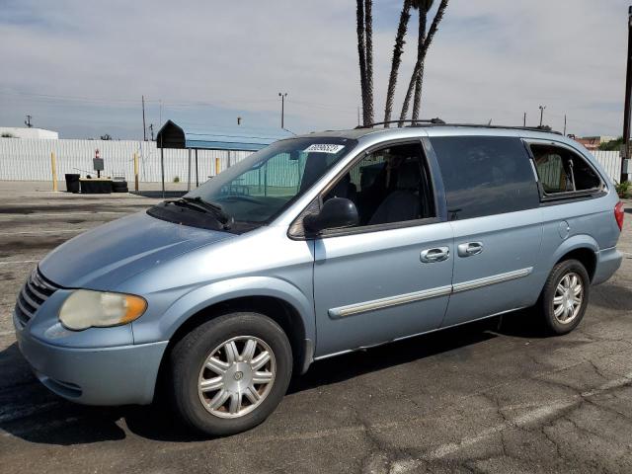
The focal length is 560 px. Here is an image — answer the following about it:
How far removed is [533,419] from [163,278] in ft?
7.73

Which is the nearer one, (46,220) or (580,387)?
(580,387)

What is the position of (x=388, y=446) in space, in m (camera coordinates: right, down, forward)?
(0.40, 1.15, 3.06)

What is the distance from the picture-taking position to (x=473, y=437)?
316cm

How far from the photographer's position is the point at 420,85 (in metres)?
20.8

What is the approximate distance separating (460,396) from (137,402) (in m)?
2.07

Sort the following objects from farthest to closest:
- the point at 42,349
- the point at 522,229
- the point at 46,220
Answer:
the point at 46,220 → the point at 522,229 → the point at 42,349

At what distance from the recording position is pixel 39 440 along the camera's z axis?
307cm

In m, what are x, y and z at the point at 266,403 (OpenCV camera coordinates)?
(-0.29, 0.96, 3.23)

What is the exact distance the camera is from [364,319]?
356 centimetres

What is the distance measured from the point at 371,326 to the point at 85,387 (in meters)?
1.73

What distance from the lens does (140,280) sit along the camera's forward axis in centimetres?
285

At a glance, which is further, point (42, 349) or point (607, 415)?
point (607, 415)

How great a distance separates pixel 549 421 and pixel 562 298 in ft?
5.64

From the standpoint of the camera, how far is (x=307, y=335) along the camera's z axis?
11.0ft

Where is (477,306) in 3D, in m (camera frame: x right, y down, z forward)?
(1.20, 0.52, 4.15)

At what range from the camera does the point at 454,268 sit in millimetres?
3883

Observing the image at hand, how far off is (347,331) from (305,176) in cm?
103

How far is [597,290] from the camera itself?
667cm

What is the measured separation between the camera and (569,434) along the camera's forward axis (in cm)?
322

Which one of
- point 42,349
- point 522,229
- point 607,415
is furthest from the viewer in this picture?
point 522,229

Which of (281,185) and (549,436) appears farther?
(281,185)

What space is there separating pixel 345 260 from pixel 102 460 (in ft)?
5.62
